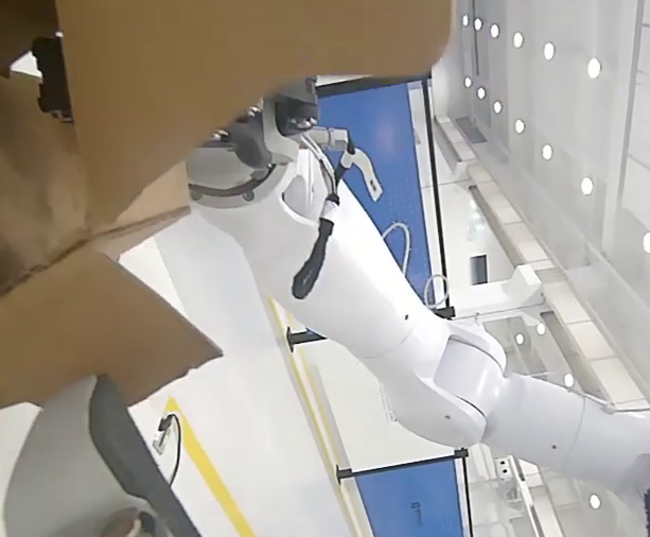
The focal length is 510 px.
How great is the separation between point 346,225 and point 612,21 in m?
6.17

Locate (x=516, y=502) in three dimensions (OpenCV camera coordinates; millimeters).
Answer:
(2092, 2542, 5021)

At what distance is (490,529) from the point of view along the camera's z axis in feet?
15.79

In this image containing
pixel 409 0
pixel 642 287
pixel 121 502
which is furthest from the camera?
pixel 642 287

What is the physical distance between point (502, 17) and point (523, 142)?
5.336ft

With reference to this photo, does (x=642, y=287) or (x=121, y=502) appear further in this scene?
(x=642, y=287)

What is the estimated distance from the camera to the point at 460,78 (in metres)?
7.52

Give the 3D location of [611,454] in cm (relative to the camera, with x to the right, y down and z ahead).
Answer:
(28.2, 17.8, 44.1)

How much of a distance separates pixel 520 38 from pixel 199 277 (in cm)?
600.9

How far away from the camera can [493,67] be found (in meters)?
7.30

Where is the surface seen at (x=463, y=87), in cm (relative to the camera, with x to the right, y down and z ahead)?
(194.6, -250.9, 753.6)

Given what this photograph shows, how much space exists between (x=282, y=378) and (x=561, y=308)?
13.576 feet

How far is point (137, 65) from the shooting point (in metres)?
0.08

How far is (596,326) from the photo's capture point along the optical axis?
18.661 ft

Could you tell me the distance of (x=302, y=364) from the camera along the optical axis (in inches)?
148.94

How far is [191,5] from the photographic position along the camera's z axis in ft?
0.23

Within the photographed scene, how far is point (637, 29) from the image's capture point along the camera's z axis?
192.09 inches

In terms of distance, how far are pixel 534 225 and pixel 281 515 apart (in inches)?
218.53

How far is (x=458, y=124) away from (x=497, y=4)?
1.52m

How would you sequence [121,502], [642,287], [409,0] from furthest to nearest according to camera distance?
[642,287] > [121,502] > [409,0]

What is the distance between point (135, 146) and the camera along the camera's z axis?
0.08m

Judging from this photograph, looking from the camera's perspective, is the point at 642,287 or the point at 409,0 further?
the point at 642,287
